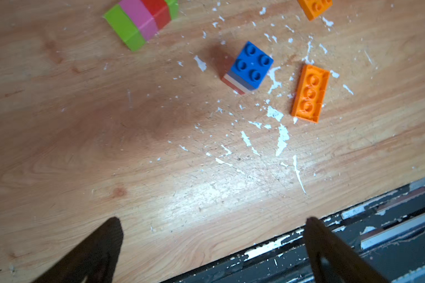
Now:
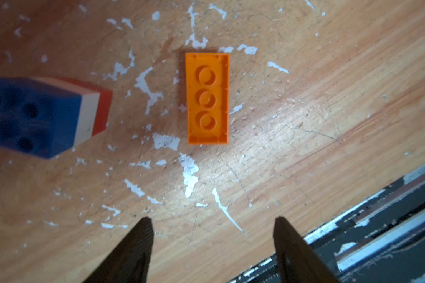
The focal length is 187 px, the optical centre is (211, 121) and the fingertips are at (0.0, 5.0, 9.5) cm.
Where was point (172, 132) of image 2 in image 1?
[280, 109]
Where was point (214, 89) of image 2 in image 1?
[316, 89]
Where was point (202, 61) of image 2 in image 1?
[312, 71]
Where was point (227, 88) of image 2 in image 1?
[324, 90]
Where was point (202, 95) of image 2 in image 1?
[308, 90]
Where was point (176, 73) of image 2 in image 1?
[292, 75]
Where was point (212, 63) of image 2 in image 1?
[317, 74]
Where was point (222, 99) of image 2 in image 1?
[319, 96]
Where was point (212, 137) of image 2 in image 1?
[308, 116]
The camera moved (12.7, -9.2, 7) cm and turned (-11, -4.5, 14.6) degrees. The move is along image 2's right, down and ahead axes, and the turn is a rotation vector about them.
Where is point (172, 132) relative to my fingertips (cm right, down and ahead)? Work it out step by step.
Same point in image 1: (280, 109)
Lens distortion: small
Corrected for the turn = (280, 109) rotated by (11, 4.5, -14.6) degrees = (290, 51)
Shift in x = 290 - 172 = 118 px
Pixels from centre = 290 - 211 = 79 px
Depth = (focal length * move right - pixels from centre * move ahead) / shift = (187 * 12.7 - 79 * 7) / 118 = (2374.9 - 553) / 118 = 1821.9 / 118 = 15.4 cm
Right of the camera = (x - centre x) * depth / focal length = (172 - 211) * 15.4 / 187 = -3.2 cm
Down from the camera = (y - centre y) * depth / focal length = (132 - 121) * 15.4 / 187 = 0.9 cm
Offset = (right, down, depth) - fingertips = (-3.2, 0.9, 15.4) - (0.0, 5.0, 9.5) = (-3.2, -4.1, 5.9) cm
Between the fingers? no
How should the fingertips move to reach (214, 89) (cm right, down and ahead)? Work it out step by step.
Same point in image 1: (316, 89)
Lens distortion: small
Corrected for the turn = (316, 89) rotated by (11, 4.5, -14.6) degrees = (327, 17)
Shift in x = 327 - 214 = 113 px
Pixels from centre = 327 - 211 = 116 px
Depth = (focal length * move right - pixels from centre * move ahead) / shift = (187 * 12.7 - 116 * 7) / 113 = (2374.9 - 812) / 113 = 1562.9 / 113 = 13.8 cm
Right of the camera ≈ 0.3 cm
Down from the camera ≈ -2.2 cm
Offset = (right, down, depth) - fingertips = (0.3, -2.2, 13.8) - (0.0, 5.0, 9.5) = (0.3, -7.2, 4.3) cm
Between the fingers? no
